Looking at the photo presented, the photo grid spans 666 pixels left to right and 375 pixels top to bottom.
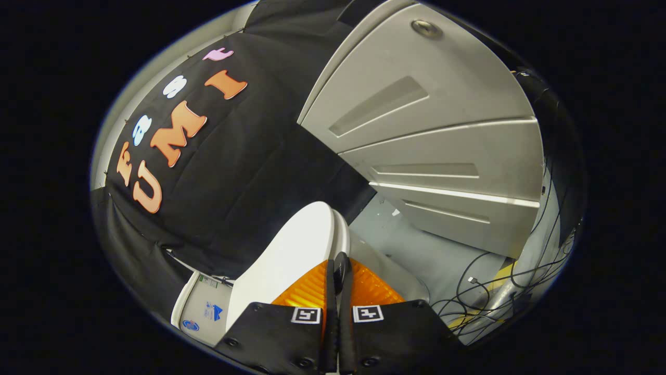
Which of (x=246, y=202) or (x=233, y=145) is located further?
(x=246, y=202)

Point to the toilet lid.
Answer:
(291,255)

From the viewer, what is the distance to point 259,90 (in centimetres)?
71.0

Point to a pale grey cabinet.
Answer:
(427, 136)

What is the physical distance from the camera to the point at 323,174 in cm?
99.0

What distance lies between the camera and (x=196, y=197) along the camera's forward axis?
71.1cm

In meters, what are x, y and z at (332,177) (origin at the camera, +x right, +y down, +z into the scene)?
(-0.033, -0.114, 1.017)

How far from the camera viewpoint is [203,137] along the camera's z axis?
0.661 metres

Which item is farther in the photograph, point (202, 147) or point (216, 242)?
point (216, 242)

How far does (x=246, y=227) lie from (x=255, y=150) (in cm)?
50.6

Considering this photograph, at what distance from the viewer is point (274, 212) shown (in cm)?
93.1

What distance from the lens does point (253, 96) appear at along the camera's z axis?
2.330ft

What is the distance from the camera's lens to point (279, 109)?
787 mm

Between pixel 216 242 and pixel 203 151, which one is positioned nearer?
pixel 203 151

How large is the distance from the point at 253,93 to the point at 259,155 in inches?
16.95

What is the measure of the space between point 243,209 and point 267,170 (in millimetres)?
291

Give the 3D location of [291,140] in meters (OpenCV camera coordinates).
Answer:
(-0.251, -0.331, 0.855)

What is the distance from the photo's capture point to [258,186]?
2.795 feet

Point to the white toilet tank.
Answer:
(200, 308)

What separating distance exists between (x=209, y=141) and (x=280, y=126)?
0.412 metres
